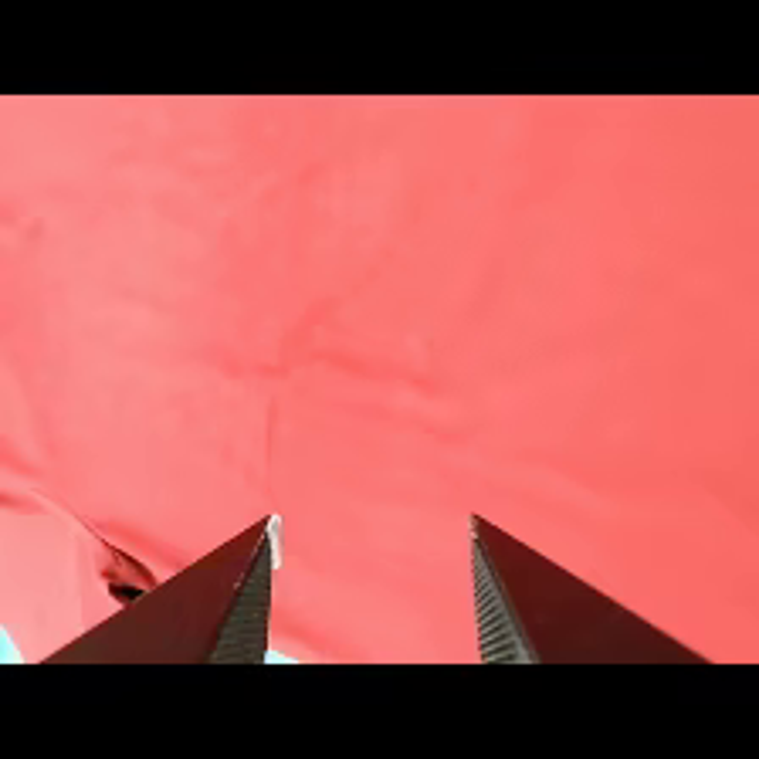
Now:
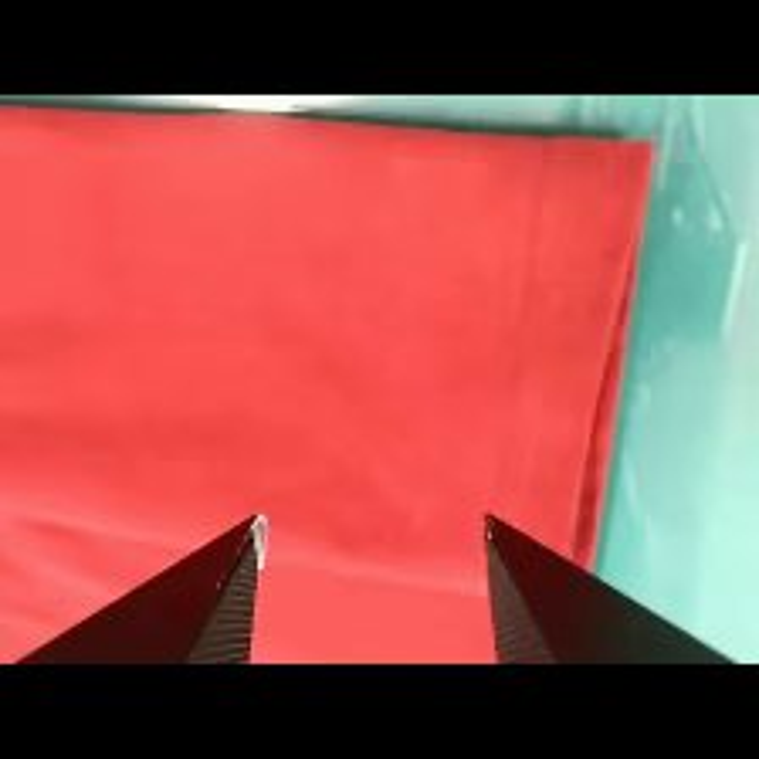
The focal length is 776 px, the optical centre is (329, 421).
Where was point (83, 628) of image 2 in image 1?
on the gripper
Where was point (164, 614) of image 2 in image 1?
on the gripper
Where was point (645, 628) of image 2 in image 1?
on the gripper
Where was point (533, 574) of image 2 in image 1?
on the gripper
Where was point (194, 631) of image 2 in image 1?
on the gripper
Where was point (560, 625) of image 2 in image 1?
on the gripper
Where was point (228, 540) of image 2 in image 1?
on the gripper
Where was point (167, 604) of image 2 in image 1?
on the gripper
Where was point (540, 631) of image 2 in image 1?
on the gripper
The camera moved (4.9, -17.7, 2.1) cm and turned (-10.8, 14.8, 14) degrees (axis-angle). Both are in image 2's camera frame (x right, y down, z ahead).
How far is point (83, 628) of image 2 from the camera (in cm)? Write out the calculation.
In image 1: it moves with the camera, so can't triangulate
Depth by eye ≈ 11.2 cm
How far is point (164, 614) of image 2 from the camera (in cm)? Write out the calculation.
In image 1: it moves with the camera, so can't triangulate
Depth by eye ≈ 11.6 cm
